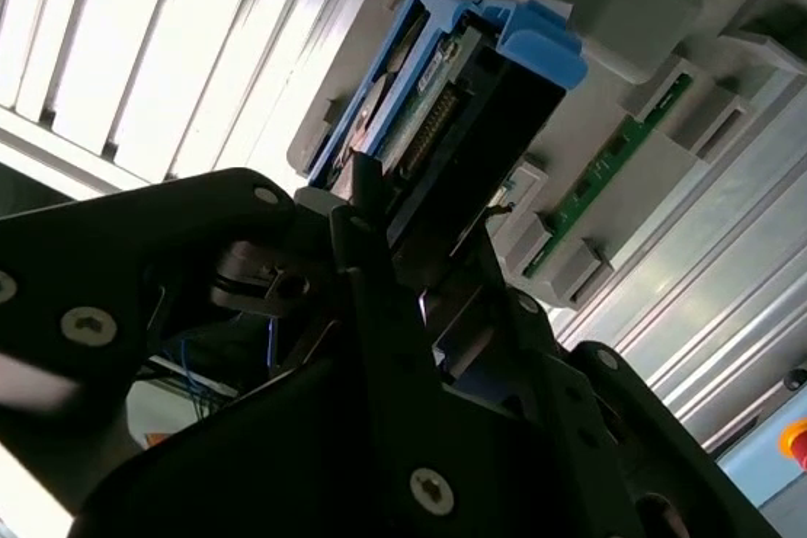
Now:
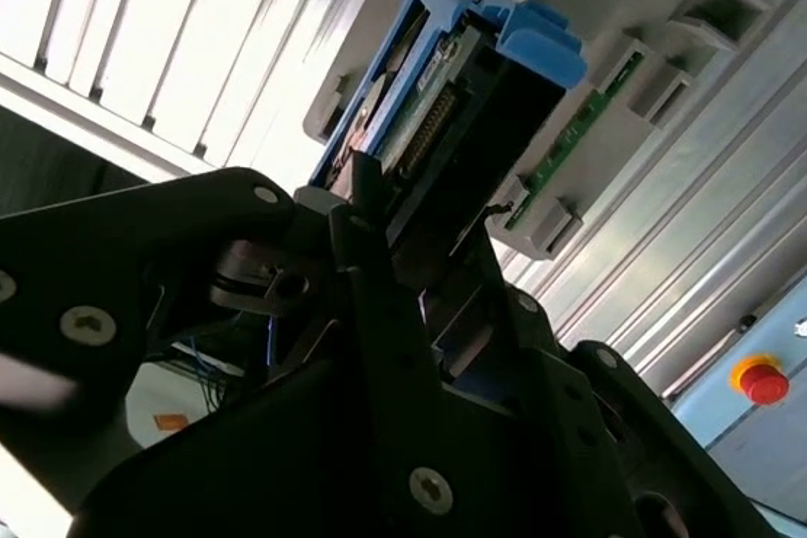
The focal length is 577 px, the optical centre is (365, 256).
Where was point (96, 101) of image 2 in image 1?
[47, 126]
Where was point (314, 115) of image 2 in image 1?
[301, 143]
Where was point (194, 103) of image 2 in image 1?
[161, 130]
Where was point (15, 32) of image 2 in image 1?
out of view
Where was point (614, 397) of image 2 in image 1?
on the gripper
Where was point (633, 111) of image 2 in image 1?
[675, 141]
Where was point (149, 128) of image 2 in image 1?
[109, 158]
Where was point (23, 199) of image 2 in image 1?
[8, 210]
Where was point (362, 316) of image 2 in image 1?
on the gripper
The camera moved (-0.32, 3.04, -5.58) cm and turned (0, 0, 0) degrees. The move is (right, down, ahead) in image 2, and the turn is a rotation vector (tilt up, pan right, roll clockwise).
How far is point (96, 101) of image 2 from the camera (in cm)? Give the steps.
Match in image 1: (47, 126)
Lens distortion: small
With the camera's turn undone = (47, 126) rotated by (0, 0, 0) degrees = (47, 126)
Shift in x = 47 - 96 = -49 px
Pixels from centre = 47 - 365 = -318 px
Depth = (focal length × move right - pixels from centre × move ahead) / shift = (577 × (-0.32) - (-318) × (-5.58)) / (-49) = (-184.64 - 1774.44) / (-49) = -1959.08 / (-49) = 40.0 cm
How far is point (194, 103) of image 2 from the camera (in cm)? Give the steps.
Match in image 1: (161, 130)
Lens distortion: small
With the camera's turn undone = (161, 130) rotated by (0, 0, 0) degrees = (161, 130)
Shift in x = 161 - 194 = -33 px
Pixels from centre = 161 - 365 = -204 px
Depth = (focal length × move right - pixels from centre × move ahead) / shift = (577 × (-0.32) - (-204) × (-5.58)) / (-33) = (-184.64 - 1138.32) / (-33) = -1322.96 / (-33) = 40.1 cm
